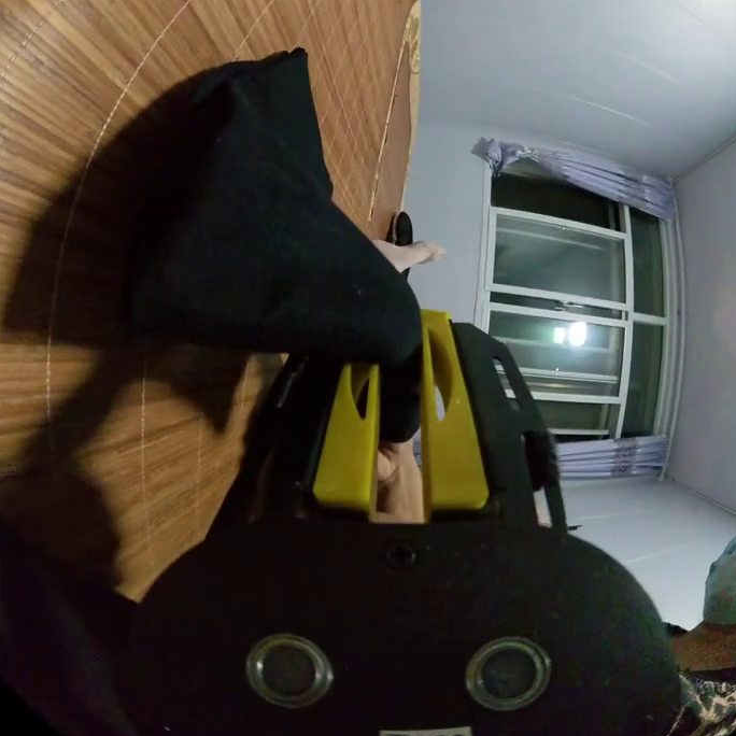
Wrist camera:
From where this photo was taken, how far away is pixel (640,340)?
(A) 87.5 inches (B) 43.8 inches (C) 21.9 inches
A
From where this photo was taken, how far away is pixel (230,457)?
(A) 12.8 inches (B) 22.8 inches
A
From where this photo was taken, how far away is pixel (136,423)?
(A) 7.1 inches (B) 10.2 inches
A
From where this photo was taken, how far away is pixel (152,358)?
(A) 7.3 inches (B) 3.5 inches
A
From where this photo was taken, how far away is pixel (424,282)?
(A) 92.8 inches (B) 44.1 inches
A
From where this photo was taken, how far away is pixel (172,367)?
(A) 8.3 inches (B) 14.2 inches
A
